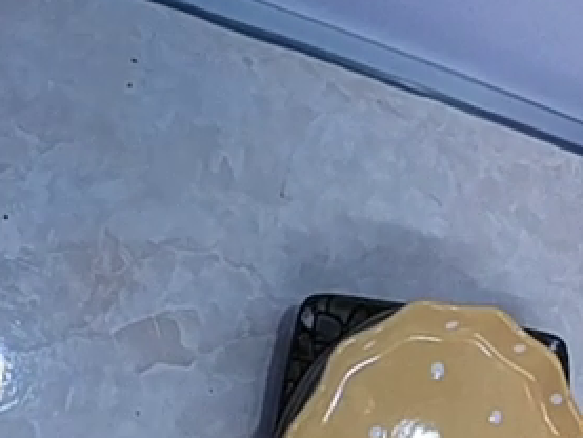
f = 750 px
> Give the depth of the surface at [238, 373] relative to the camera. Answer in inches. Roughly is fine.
15 inches
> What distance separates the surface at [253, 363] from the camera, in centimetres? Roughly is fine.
39 centimetres
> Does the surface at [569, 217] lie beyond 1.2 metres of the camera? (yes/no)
no
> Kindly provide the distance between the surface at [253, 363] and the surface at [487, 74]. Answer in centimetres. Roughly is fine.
28 centimetres
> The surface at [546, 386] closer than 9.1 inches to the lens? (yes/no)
no
